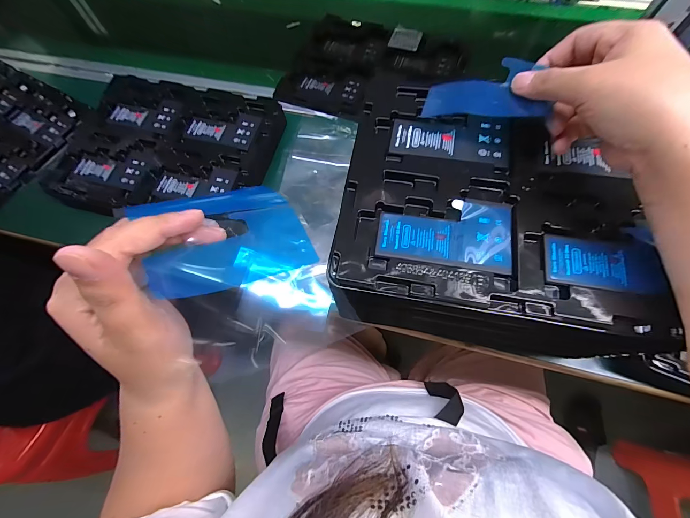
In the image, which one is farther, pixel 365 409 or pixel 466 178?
pixel 365 409

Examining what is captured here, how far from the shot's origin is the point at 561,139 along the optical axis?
0.795 ft

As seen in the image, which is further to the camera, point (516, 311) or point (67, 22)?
point (67, 22)

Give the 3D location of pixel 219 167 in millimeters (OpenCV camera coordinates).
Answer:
(-171, -124, 410)

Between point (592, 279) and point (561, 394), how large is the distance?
96.7cm

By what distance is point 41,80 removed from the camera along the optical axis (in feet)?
1.654

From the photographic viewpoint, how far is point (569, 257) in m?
0.228

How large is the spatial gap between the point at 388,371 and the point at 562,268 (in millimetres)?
437

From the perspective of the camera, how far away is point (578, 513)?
0.176 metres

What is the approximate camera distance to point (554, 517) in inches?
6.64

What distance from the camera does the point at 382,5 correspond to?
1.846ft

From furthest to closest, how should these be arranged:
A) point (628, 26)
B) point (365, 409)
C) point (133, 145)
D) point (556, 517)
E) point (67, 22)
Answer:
point (67, 22) → point (133, 145) → point (365, 409) → point (628, 26) → point (556, 517)

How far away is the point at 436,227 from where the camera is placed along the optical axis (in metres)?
0.240

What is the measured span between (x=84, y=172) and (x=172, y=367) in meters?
0.378

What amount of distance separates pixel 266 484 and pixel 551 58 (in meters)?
0.390

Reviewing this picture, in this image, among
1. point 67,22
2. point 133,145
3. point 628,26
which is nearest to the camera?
point 628,26

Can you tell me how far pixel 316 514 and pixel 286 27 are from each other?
702mm

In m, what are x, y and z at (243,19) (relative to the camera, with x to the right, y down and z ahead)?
(-0.196, -0.462, 0.585)

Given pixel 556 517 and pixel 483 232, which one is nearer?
pixel 556 517

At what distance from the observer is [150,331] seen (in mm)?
160

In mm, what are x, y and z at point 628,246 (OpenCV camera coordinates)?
(213, -9, 228)

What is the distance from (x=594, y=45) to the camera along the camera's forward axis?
20.9 centimetres

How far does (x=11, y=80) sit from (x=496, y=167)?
2.570 feet
